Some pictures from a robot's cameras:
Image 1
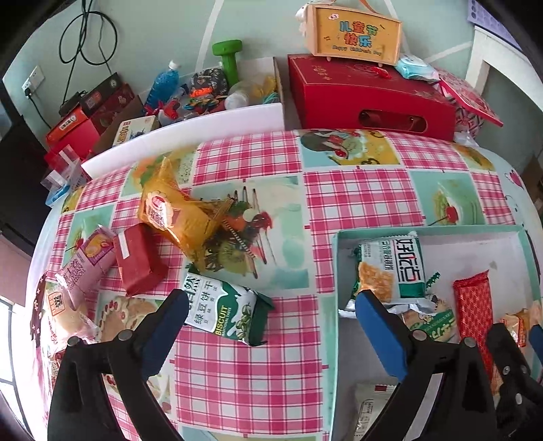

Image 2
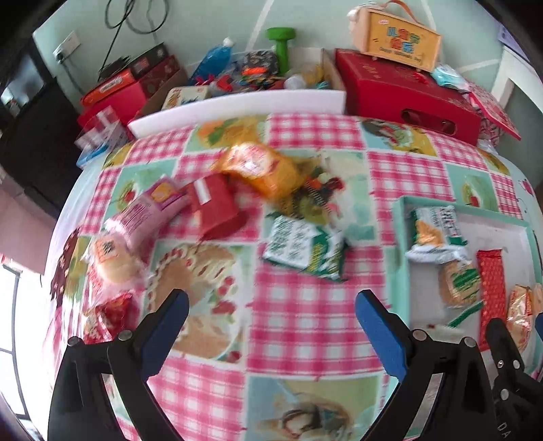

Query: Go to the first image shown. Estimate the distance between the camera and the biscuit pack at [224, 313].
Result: 0.138 metres
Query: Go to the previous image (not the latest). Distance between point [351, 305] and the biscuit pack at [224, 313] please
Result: 0.087 metres
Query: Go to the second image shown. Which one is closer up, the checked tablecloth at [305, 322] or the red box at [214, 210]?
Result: the checked tablecloth
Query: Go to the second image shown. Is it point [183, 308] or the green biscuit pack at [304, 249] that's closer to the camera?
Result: point [183, 308]
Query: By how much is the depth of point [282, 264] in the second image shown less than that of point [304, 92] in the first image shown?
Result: 0.091 metres
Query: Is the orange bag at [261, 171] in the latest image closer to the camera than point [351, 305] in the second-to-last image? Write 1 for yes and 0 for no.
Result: 0
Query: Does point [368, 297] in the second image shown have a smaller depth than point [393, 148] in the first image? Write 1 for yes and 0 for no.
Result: 1
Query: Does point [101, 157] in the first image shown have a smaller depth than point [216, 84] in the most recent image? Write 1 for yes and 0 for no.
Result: 1
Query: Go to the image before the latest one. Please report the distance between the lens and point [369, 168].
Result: 0.203 metres
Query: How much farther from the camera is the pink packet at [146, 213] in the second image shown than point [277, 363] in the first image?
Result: 0.047 metres
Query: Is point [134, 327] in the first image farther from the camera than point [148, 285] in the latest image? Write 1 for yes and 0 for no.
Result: 0
